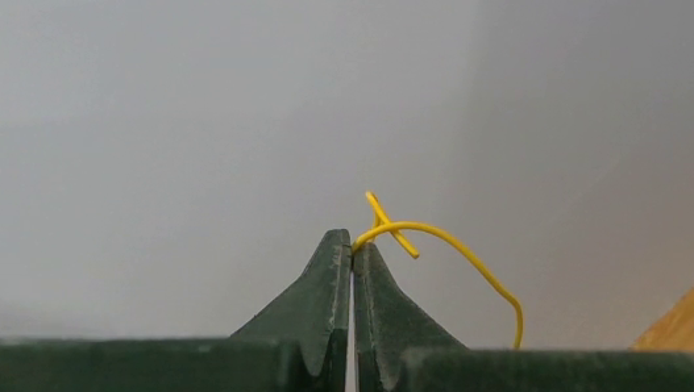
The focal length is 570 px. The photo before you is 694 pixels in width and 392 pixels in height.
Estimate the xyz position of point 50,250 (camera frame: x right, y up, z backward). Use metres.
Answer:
(-0.286, -0.053, -0.552)

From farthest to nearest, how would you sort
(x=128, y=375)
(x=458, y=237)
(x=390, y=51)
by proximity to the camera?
(x=458, y=237) → (x=390, y=51) → (x=128, y=375)

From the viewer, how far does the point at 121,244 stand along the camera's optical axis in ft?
1.867

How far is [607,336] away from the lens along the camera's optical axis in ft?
2.502

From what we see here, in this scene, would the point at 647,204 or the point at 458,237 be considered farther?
the point at 647,204

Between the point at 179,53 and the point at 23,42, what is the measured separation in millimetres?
135

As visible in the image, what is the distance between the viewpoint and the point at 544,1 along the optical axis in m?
0.633

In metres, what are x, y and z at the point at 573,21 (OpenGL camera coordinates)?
(0.263, 0.203, -0.648)

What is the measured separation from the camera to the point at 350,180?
620 mm

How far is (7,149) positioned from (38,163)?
0.029 metres

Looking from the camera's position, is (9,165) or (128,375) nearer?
(128,375)

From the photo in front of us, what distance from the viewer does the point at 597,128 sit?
68.9cm

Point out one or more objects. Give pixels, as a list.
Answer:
- yellow cable (458, 245)

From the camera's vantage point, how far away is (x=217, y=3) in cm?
54.2

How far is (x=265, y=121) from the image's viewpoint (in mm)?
580

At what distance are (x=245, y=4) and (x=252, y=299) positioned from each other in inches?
12.04

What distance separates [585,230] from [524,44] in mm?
252

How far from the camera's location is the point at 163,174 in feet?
1.854
